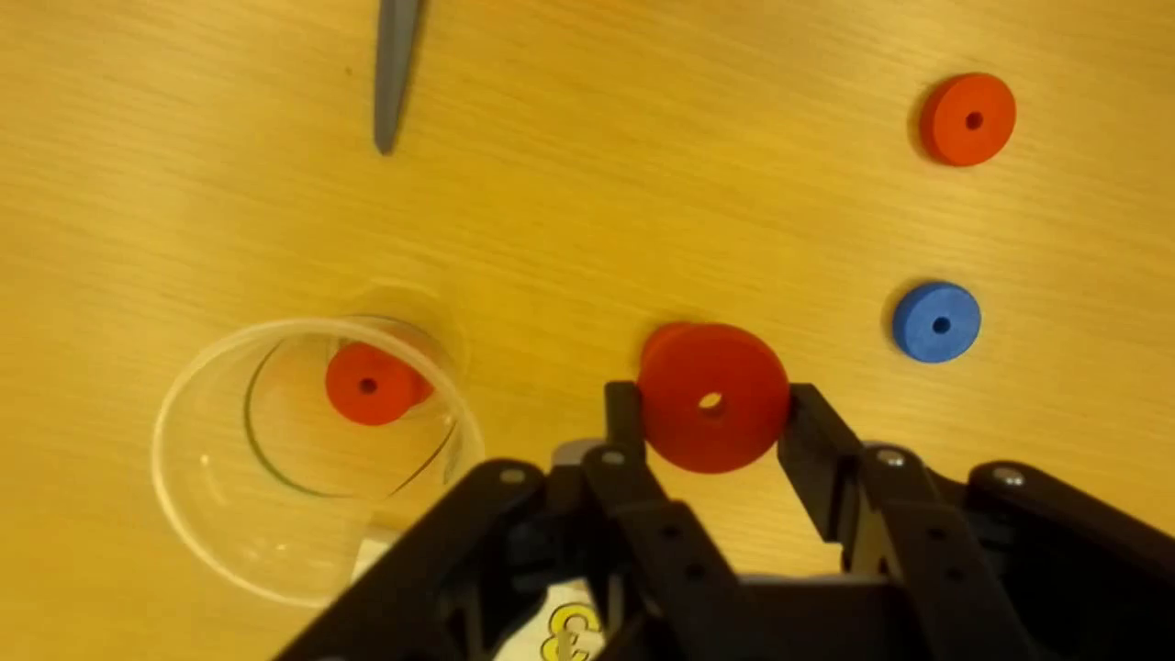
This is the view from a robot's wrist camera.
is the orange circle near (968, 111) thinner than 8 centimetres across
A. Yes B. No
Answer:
A
